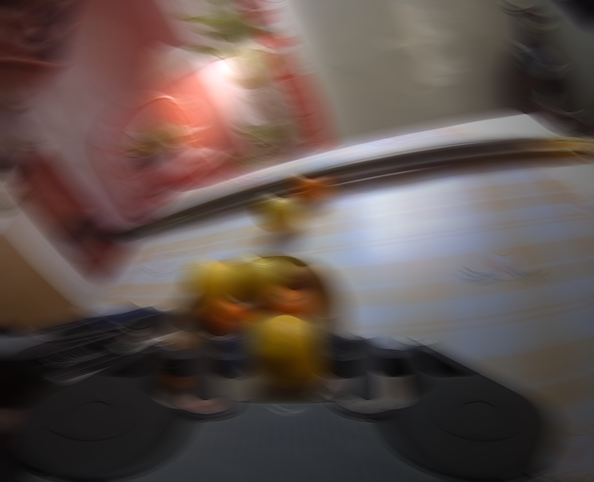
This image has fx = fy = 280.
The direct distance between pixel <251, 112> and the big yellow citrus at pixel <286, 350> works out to 1055 mm.
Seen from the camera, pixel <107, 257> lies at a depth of 961 mm.
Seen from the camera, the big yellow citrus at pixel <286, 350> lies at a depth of 173 mm.
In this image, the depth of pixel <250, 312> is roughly 246 mm.
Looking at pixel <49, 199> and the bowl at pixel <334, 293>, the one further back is pixel <49, 199>.
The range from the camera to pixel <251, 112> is 994 mm.
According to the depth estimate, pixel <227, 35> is 791 mm from the camera.
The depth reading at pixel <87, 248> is 900 mm.
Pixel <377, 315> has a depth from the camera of 220 mm.
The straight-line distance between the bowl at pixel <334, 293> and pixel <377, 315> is 41 mm.
